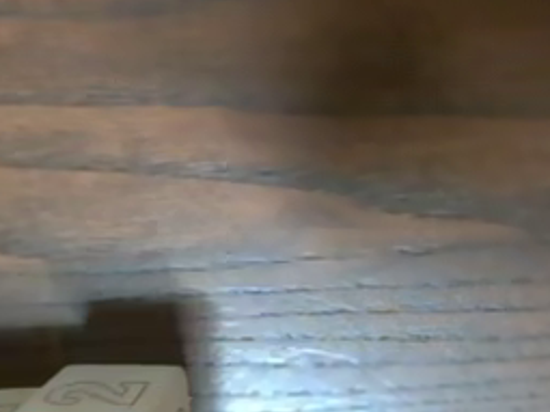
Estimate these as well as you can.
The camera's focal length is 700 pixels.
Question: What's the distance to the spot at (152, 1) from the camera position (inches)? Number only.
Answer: 5.7

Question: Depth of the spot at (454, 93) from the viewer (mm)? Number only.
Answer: 139

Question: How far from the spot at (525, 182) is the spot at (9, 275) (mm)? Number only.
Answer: 112

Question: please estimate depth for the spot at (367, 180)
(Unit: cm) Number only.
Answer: 14.4

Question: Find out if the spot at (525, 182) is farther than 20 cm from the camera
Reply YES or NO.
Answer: NO.

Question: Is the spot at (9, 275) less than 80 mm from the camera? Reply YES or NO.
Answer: NO.

